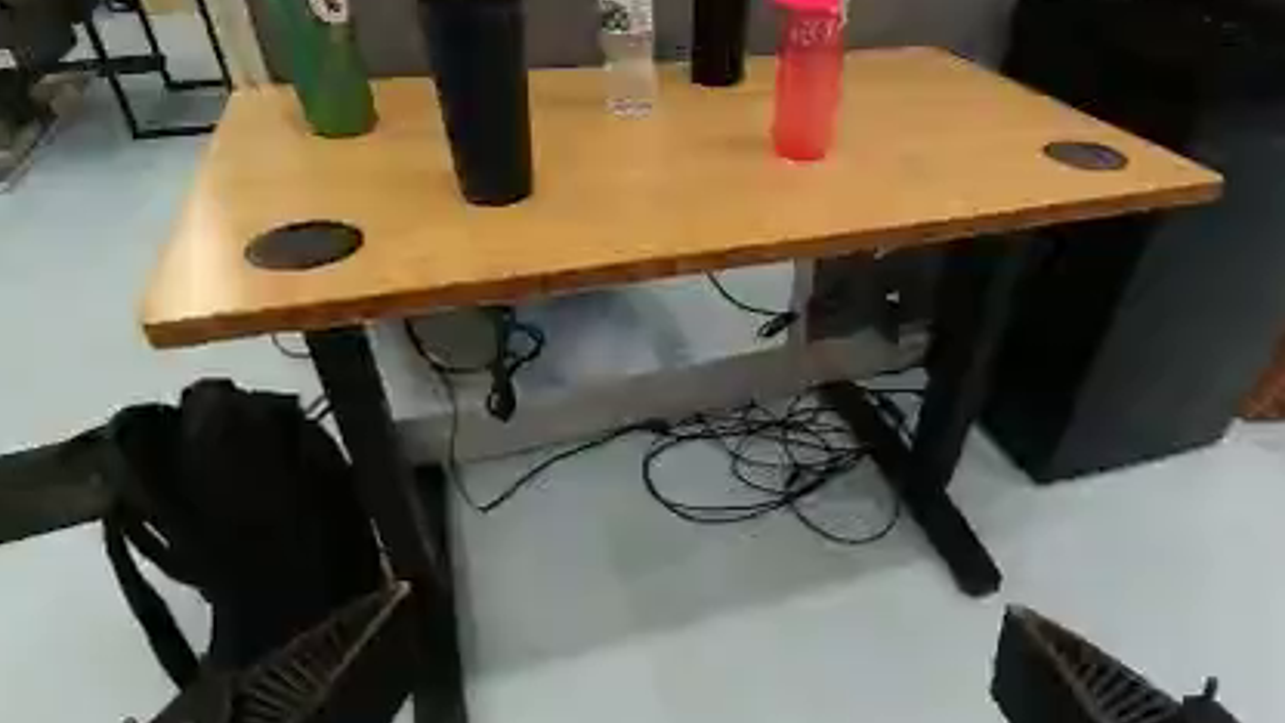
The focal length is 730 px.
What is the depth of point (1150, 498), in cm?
145.6
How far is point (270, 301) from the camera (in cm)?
61.5
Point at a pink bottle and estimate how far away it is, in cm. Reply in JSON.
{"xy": [807, 69], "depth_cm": 80.2}
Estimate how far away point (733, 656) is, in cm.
113.4
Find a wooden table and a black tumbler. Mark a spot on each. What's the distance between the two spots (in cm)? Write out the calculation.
Wooden table: at (647, 211), depth ≈ 75.6 cm
Black tumbler: at (480, 97), depth ≈ 69.5 cm
Gap across the image ≈ 17.8 cm
Depth gap = 75.6 - 69.5 = 6.1 cm
Total distance = √(gap across the image² + depth gap²) = √(17.8² + 6.1²) = 18.8 cm
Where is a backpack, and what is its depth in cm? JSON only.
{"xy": [242, 514], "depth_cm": 95.7}
